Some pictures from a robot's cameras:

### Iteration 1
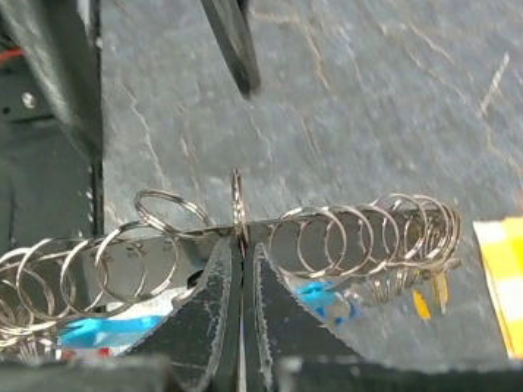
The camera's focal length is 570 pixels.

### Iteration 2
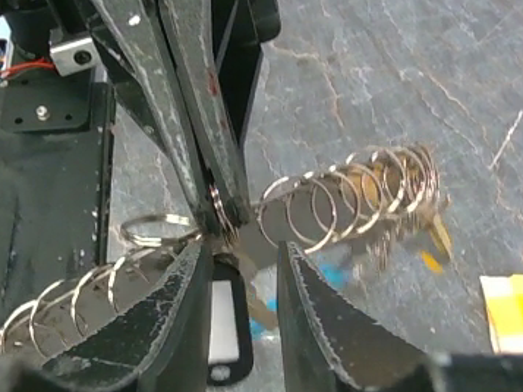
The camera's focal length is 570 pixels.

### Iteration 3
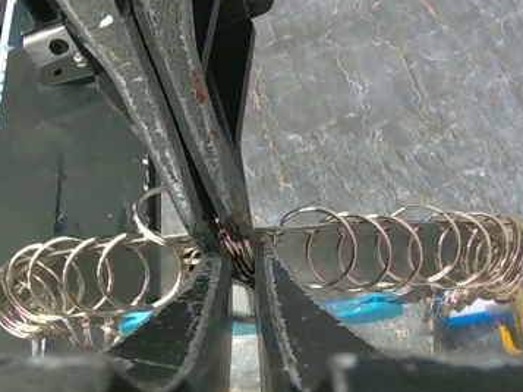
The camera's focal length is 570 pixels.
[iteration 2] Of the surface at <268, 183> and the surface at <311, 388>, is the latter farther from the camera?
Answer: no
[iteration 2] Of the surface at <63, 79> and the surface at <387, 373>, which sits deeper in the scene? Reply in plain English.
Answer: Given the surface at <63, 79> and the surface at <387, 373>, the farther one from the lens is the surface at <63, 79>.
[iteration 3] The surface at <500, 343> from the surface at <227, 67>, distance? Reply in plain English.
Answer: A straight line from the surface at <500, 343> to the surface at <227, 67> would be 18.9 cm long.
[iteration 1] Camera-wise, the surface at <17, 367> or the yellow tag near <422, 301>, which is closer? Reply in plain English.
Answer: Looking at the surface at <17, 367> and the yellow tag near <422, 301>, what sits nearer the lens is the surface at <17, 367>.
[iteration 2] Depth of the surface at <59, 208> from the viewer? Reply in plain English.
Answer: The range from the camera to the surface at <59, 208> is 42.1 cm.
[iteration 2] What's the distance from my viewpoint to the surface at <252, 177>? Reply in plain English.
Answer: The depth of the surface at <252, 177> is 43.7 cm.
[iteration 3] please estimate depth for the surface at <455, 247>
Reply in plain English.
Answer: The surface at <455, 247> appears at a camera distance of 17.2 cm.
